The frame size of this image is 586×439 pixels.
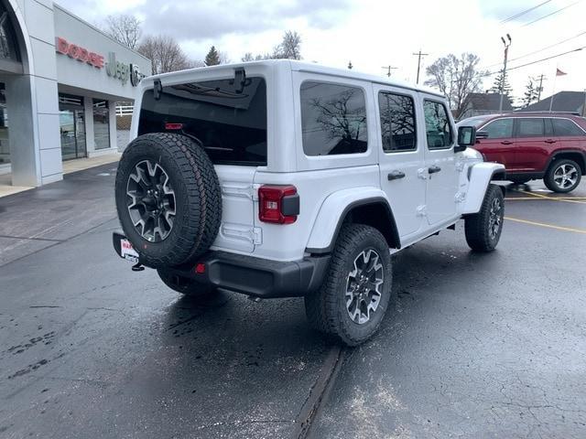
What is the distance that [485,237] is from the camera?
5.87m

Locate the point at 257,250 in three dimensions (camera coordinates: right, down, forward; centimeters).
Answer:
(-23, 20, 307)

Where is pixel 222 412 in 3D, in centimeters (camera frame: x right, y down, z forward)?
(-41, 112, 272)

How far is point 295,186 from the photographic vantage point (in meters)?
2.91

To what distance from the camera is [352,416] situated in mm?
2684

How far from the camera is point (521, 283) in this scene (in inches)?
195

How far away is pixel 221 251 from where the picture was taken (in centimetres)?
321

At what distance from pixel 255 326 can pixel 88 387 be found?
137 cm

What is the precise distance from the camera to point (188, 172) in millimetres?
2936

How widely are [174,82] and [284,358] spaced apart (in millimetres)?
2220

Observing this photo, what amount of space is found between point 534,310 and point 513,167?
7.68 metres

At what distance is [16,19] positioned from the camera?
10.9 m

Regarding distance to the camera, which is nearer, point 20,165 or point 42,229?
point 42,229

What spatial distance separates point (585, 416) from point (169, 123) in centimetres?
329

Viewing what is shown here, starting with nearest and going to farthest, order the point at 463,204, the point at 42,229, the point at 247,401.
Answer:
the point at 247,401
the point at 463,204
the point at 42,229

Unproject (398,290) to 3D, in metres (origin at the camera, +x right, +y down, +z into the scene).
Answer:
(1.07, 0.72, 4.72)

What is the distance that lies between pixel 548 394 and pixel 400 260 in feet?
9.71

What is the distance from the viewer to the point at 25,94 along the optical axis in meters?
11.4

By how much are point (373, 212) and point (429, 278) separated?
174cm

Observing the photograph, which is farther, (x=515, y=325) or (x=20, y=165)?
(x=20, y=165)

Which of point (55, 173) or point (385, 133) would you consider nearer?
point (385, 133)

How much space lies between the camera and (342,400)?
2844 mm

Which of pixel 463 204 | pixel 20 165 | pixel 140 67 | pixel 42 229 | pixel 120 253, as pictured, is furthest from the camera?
pixel 140 67
